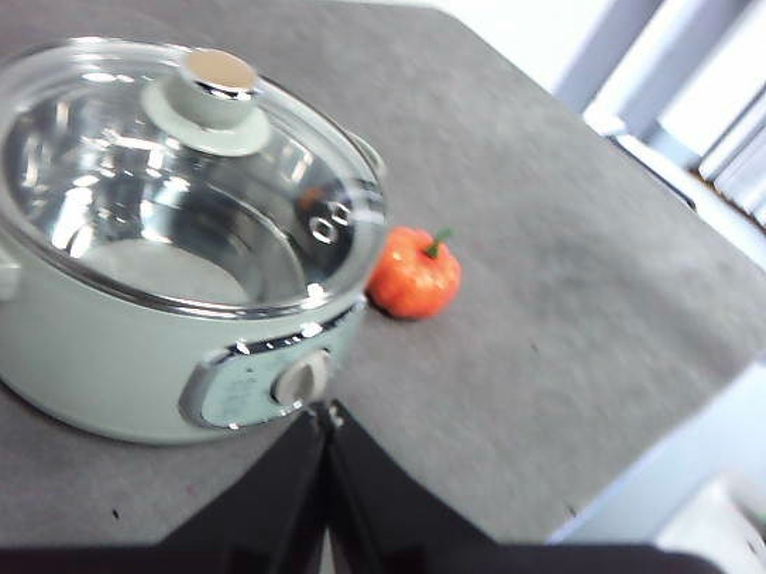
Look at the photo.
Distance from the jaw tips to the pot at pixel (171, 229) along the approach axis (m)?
Around 0.367 meters forward.
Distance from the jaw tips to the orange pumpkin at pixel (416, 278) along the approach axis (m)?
Around 0.381 meters forward.
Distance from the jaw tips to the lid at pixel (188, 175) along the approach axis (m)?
Around 0.354 meters forward.
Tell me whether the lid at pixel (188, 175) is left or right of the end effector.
I'd say left.
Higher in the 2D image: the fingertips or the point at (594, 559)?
The fingertips are higher in the 2D image.
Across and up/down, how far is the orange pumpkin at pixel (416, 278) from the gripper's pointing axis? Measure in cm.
Shift 7.5 centimeters to the right and 10.1 centimeters down.
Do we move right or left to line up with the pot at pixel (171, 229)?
The answer is left.
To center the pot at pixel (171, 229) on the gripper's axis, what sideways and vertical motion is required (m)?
To center the pot at pixel (171, 229) on the tool axis, the gripper moves 0.119 meters to the left and 0.056 meters down.
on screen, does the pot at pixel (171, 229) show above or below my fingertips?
In the photo, the pot at pixel (171, 229) is above the fingertips.
